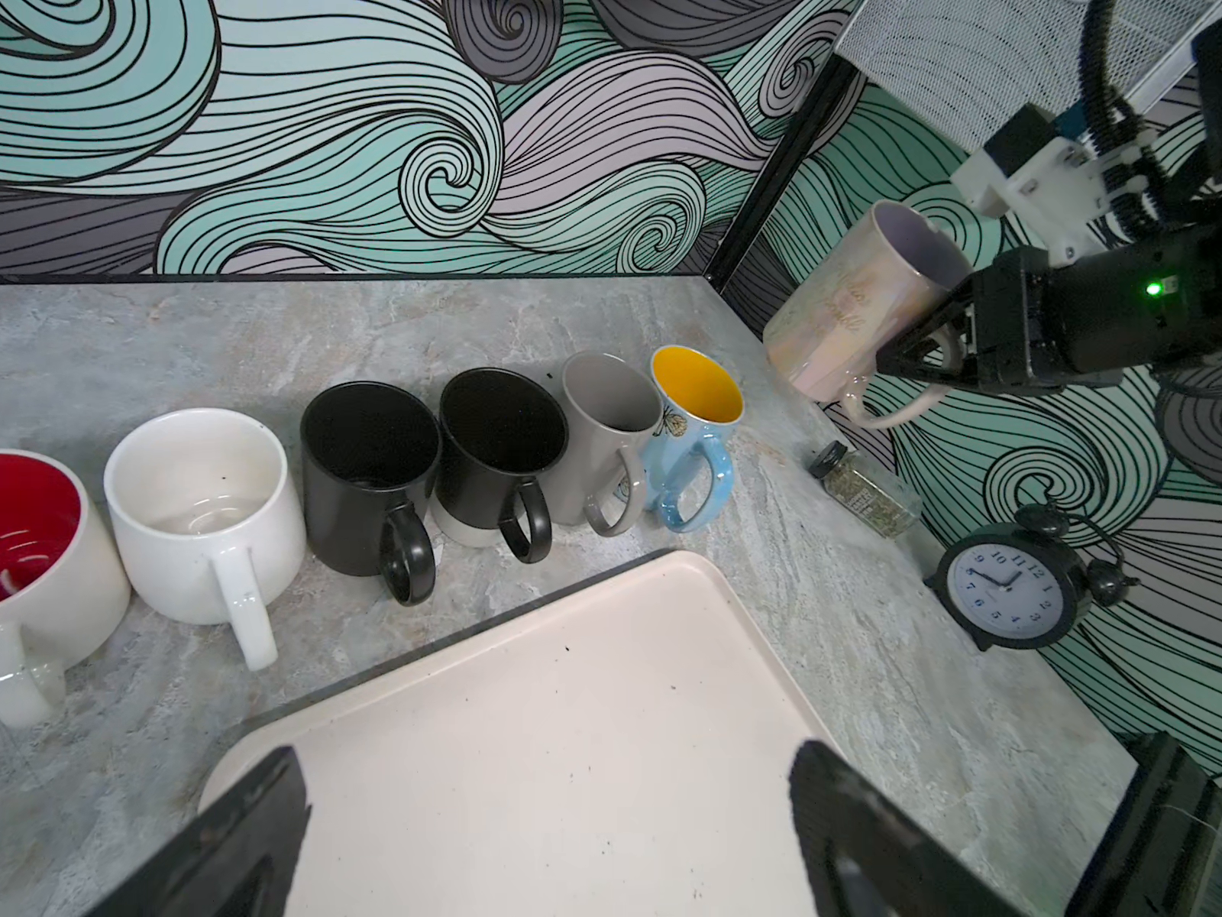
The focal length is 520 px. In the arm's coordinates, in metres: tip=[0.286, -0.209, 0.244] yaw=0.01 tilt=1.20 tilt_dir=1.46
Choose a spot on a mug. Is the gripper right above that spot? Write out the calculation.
Mug: at (196, 482)
Going straight down, the gripper lands at: (408, 887)
Error right in the picture ≈ -0.161 m
Error up in the picture ≈ 0.184 m
Picture right, in the arm's axes = (cos(yaw), sin(yaw)) = (cos(0.01), sin(0.01)) = (1.000, 0.010)
Picture up, in the arm's axes = (-sin(yaw), cos(yaw)) = (-0.010, 1.000)
Move = error right · picture right + error up · picture up = -0.161 · (1.000, 0.010) + 0.184 · (-0.010, 1.000) = (-0.163, 0.182) m
Target = tip + move = (0.286, -0.209) + (-0.163, 0.182) = (0.123, -0.027) m
Length of the move = √((-0.163)² + 0.182²) = 0.244 m
Lined up (within 0.02 m)? 0.244 ≥ 0.02, so no
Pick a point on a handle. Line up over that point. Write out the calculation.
Handle: at (24, 689)
Going straight down, the gripper lands at: (408, 887)
Error right in the picture ≈ -0.174 m
Error up in the picture ≈ 0.057 m
Picture right, in the arm's axes = (cos(yaw), sin(yaw)) = (cos(0.01), sin(0.01)) = (1.000, 0.010)
Picture up, in the arm's axes = (-sin(yaw), cos(yaw)) = (-0.010, 1.000)
Move = error right · picture right + error up · picture up = -0.174 · (1.000, 0.010) + 0.057 · (-0.010, 1.000) = (-0.175, 0.055) m
Target = tip + move = (0.286, -0.209) + (-0.175, 0.055) = (0.111, -0.154) m
Length of the move = √((-0.175)² + 0.055²) = 0.183 m
Lined up before the move (within 0.02 m)? 0.183 ≥ 0.02, so no
